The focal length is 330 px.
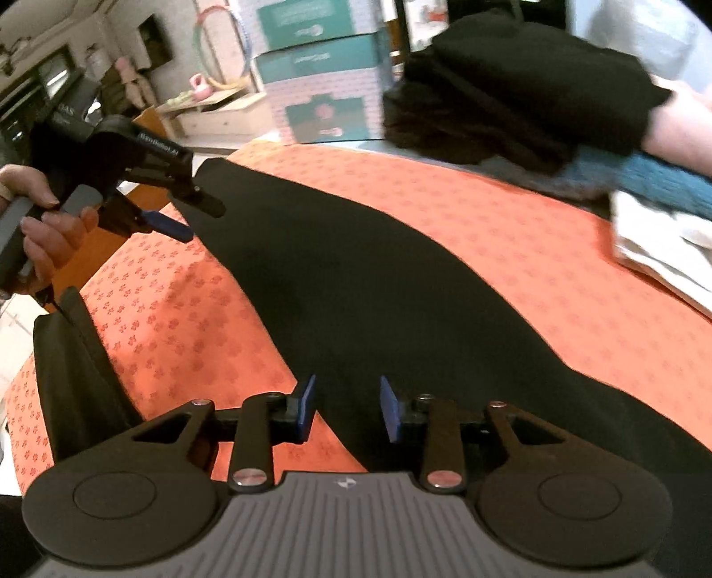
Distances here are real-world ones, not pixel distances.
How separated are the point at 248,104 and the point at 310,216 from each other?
8.515ft

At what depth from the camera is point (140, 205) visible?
54.5 centimetres

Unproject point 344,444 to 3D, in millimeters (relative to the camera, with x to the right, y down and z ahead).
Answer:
(0, 84, 186)

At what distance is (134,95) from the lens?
2.977m

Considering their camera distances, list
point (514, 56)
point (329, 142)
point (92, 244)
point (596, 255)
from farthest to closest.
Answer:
point (92, 244)
point (329, 142)
point (596, 255)
point (514, 56)

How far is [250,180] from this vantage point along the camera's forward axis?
0.384 metres

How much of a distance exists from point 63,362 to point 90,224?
186 mm

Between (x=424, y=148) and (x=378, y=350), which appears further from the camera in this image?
(x=424, y=148)

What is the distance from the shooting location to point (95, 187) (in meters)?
0.194

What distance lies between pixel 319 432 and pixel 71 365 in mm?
278

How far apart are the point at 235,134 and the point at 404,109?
271.5 cm

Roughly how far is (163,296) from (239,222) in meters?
0.112

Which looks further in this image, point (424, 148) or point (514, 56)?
point (424, 148)

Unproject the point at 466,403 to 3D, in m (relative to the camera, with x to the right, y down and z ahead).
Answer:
(0.063, 0.051, 0.158)

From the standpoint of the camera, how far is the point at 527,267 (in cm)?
24.0

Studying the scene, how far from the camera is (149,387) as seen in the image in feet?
0.789

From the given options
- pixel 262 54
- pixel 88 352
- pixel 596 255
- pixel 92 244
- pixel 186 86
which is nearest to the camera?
pixel 596 255

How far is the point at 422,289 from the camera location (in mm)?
221

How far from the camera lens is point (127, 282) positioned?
332 mm

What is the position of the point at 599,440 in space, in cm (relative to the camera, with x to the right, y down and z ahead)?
(13.3, 7.1, 12.5)

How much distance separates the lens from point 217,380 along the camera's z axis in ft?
0.767

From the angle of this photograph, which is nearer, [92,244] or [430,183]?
[430,183]

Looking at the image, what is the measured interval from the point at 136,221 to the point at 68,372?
0.580ft
